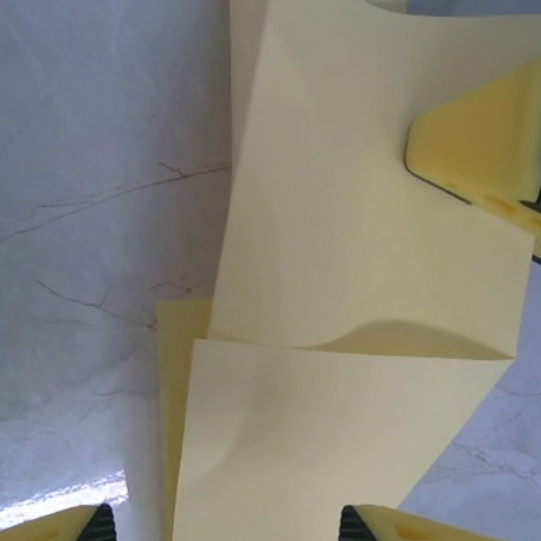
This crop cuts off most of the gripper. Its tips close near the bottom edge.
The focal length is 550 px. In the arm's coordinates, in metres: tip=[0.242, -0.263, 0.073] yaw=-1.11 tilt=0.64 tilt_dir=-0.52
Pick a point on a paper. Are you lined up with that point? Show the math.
Paper: at (363, 328)
Going straight down, the gripper lands at: (110, 443)
Offset right in the picture ≈ 0.066 m
Offset up in the picture ≈ 0.027 m
Picture right, in the arm's axes = (cos(yaw), sin(yaw)) = (cos(-1.11), sin(-1.11)) = (0.445, -0.896)
Picture up, in the arm's axes = (-sin(yaw), cos(yaw)) = (0.896, 0.445)
Move = offset right · picture right + offset up · picture up = 0.066 · (0.445, -0.896) + 0.027 · (0.896, 0.445) = (0.054, -0.047) m
Goal = tip + move = (0.242, -0.263) + (0.054, -0.047) = (0.296, -0.310) m
Distance to move = √(0.054² + (-0.047)²) = 0.072 m
Lined up (within 0.02 m)? 0.072 ≥ 0.02, so no
